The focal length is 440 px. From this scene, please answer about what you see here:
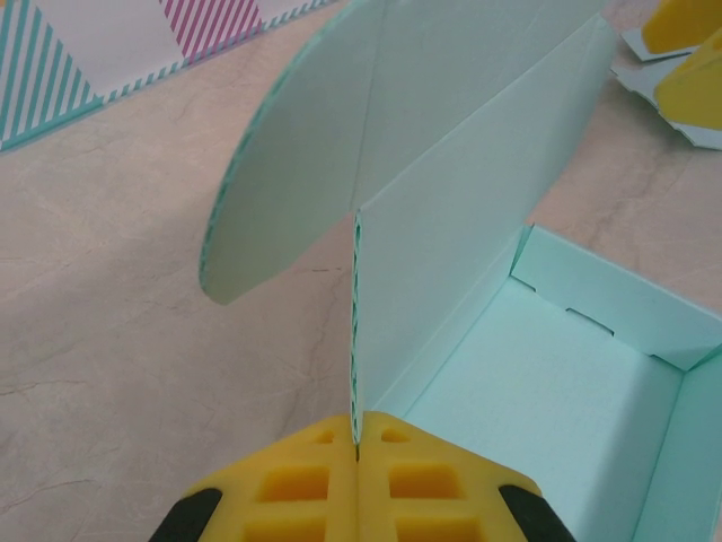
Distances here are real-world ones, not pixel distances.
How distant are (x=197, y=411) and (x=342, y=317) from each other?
9.2 centimetres

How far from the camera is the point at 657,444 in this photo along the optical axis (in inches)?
7.81

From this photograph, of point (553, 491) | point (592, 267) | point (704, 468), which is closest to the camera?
point (704, 468)

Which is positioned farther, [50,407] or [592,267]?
[50,407]

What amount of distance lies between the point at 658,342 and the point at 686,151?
0.17 m

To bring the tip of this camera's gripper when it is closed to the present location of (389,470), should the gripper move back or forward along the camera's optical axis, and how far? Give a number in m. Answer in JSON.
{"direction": "back", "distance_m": 0.024}

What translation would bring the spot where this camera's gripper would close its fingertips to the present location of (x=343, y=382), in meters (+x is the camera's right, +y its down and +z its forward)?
(-0.007, 0.023, 0.142)

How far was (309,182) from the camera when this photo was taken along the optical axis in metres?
0.07

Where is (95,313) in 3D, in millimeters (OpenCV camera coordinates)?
(-159, 25, 269)

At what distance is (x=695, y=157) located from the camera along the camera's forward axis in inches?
11.65

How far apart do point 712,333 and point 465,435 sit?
0.379 ft

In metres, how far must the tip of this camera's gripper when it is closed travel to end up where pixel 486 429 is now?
0.13

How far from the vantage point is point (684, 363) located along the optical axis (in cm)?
20.7

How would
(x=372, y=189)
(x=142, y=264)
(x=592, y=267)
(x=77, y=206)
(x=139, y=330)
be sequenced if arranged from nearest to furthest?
1. (x=372, y=189)
2. (x=592, y=267)
3. (x=139, y=330)
4. (x=142, y=264)
5. (x=77, y=206)

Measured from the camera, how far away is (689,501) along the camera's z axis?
0.535 ft

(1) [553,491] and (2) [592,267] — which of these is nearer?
(1) [553,491]

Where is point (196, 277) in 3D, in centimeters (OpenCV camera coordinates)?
(-9.9, 0.3, 27.8)

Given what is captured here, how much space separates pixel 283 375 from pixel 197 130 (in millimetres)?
221

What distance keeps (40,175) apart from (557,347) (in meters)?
0.38

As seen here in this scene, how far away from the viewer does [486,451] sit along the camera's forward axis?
198 mm

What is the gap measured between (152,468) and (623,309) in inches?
9.61

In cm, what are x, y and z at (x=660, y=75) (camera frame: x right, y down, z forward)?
(23.5, -15.2, 33.7)

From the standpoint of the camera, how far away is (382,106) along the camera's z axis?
0.07 meters

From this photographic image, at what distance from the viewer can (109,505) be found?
0.21 m

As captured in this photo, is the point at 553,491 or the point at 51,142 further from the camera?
the point at 51,142

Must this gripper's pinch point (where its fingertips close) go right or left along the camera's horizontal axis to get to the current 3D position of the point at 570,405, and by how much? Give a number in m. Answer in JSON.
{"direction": "right", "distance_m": 0.102}

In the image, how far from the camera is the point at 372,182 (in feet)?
0.26
